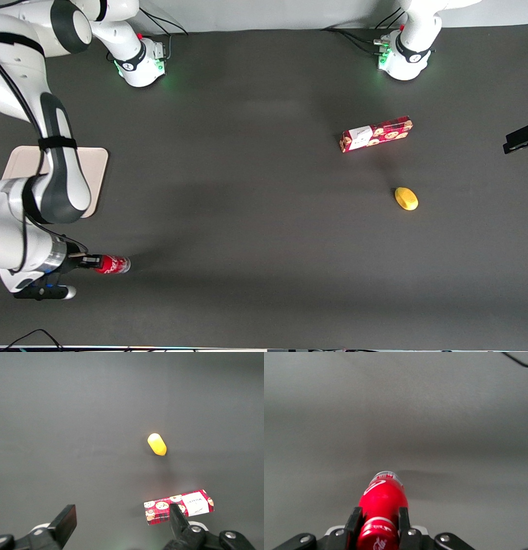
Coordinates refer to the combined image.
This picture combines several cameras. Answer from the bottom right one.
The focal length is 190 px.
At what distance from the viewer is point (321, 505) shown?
1.056 feet

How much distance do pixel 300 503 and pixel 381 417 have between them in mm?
206

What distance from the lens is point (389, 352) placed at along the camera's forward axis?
0.314 meters

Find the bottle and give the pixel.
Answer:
[380, 523]

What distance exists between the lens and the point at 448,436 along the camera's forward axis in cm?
32.5

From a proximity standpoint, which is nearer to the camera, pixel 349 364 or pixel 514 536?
pixel 349 364

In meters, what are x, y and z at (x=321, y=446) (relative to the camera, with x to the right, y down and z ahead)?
(-0.128, -0.007, 0.318)

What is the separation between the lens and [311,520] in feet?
1.059

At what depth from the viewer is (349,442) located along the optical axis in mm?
318

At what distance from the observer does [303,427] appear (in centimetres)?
31.6

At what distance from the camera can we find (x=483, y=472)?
33.0cm

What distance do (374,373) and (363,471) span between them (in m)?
0.165

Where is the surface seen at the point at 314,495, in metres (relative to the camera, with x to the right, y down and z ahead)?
(-0.142, 0.077, 0.321)

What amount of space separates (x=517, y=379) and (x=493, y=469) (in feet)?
0.517

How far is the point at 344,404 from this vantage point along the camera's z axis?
0.316 m

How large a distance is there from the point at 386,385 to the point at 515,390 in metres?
0.218
